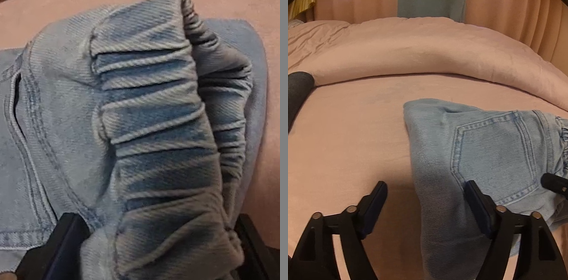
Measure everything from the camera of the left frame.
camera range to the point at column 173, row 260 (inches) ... 3.0
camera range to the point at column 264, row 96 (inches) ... 5.2
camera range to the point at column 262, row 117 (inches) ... 5.1
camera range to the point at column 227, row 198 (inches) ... 3.7
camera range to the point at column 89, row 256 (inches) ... 3.6
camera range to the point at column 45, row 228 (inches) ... 4.9
